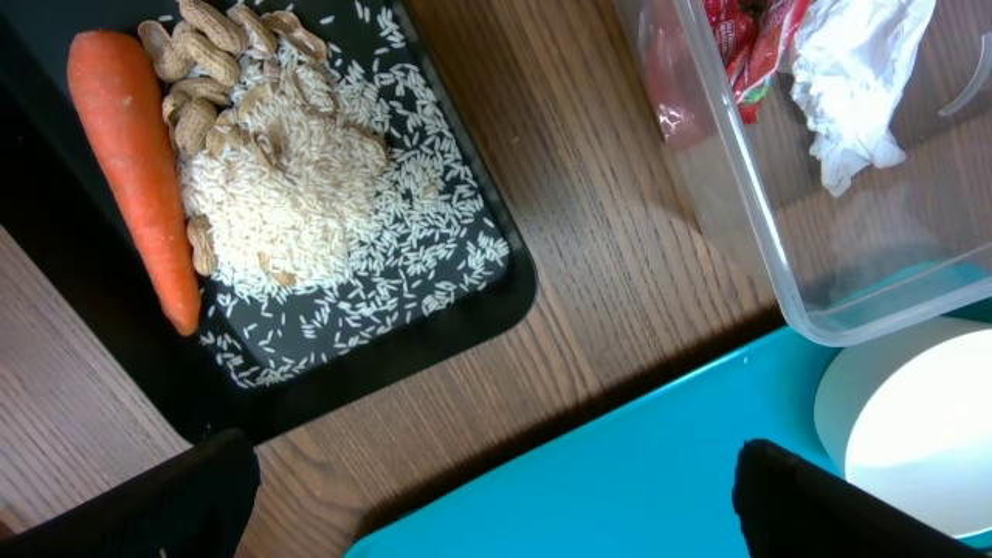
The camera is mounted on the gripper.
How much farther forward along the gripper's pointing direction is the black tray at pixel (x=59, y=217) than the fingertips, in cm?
14.2 centimeters

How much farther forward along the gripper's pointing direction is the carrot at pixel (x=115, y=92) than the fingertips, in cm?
14.0 centimeters

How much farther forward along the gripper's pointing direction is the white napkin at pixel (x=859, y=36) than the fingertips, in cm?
15.6 centimeters

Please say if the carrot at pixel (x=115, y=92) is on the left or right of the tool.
Left

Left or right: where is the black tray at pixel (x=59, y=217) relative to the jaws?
Left

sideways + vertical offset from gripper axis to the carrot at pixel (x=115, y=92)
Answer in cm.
Left: 15.2 centimeters, then up: 5.2 centimeters

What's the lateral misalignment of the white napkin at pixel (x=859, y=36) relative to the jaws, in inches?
Right: 5.8 inches

